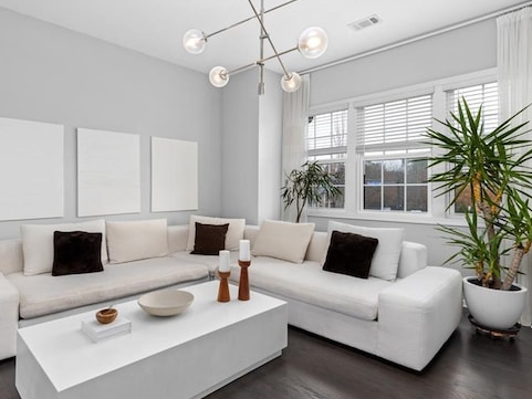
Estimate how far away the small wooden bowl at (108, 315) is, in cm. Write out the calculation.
Endpoints: (95, 315), (117, 315)
True size ~ 12.3 cm
Size in pixels = 117 - 95 = 22 px
Focal length ~ 340 px
Distance from the camera = focal length * true size / size in pixels = 340 * 12.3 / 22 = 190.1 cm
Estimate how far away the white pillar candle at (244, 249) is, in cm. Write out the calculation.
Endpoints: (245, 239), (244, 261)
True size ~ 15.7 cm
Size in pixels = sqrt((245 - 244)**2 + (261 - 239)**2) = 22 px
Distance from the camera = focal length * true size / size in pixels = 340 * 15.7 / 22 = 242.6 cm
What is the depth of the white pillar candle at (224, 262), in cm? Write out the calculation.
Endpoints: (224, 249), (224, 272)
True size ~ 15.9 cm
Size in pixels = 272 - 249 = 23 px
Distance from the camera = focal length * true size / size in pixels = 340 * 15.9 / 23 = 235.0 cm
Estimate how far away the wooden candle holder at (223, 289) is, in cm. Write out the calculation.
Endpoints: (223, 271), (223, 302)
True size ~ 21.9 cm
Size in pixels = 302 - 271 = 31 px
Distance from the camera = focal length * true size / size in pixels = 340 * 21.9 / 31 = 240.2 cm
